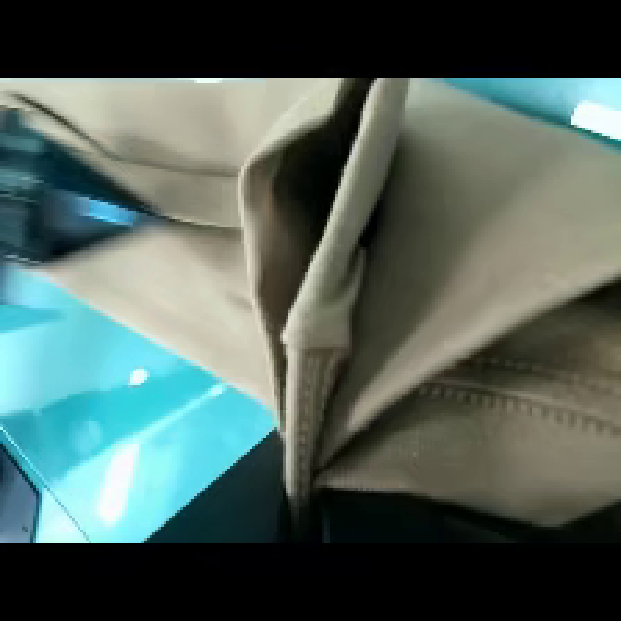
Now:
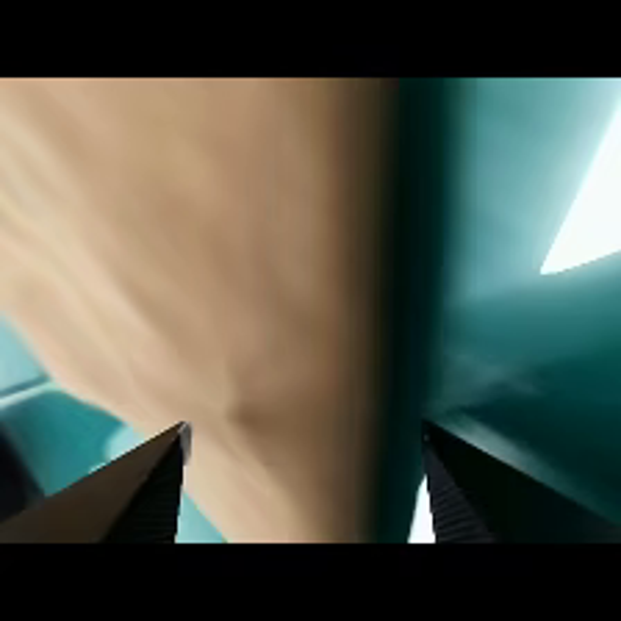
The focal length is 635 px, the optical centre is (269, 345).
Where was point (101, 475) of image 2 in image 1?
on the gripper
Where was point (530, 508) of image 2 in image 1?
on the gripper
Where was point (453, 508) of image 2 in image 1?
on the gripper
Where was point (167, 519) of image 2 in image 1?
on the gripper
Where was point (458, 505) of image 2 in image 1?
on the gripper
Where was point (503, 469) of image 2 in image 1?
on the gripper
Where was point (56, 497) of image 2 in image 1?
on the gripper
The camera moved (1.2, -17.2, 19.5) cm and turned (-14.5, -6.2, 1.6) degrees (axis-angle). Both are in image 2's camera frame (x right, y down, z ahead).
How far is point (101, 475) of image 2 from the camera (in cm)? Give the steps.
In image 1: it moves with the camera, so can't triangulate
Depth ~ 13.3 cm
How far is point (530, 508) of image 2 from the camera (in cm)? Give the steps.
In image 1: it moves with the camera, so can't triangulate
Depth ~ 11.5 cm
